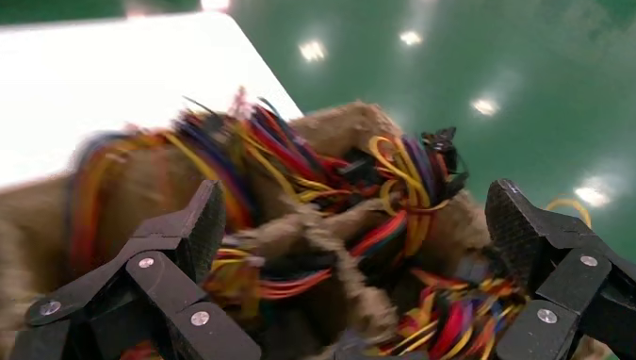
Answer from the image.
How far into the scene is pixel (286, 213), counting from the camera?
A) 32.1 cm
B) 11.2 cm
C) 15.9 cm
D) 22.6 cm
=> A
Checking: how far is pixel (317, 13) from my camera right now?
A) 229.1 cm
B) 132.4 cm
C) 76.4 cm
=> A
Kindly provide the distance between pixel (268, 37) and pixel (334, 163).
A) 330.6 cm
B) 59.9 cm
C) 105.8 cm
D) 187.0 cm
=> D
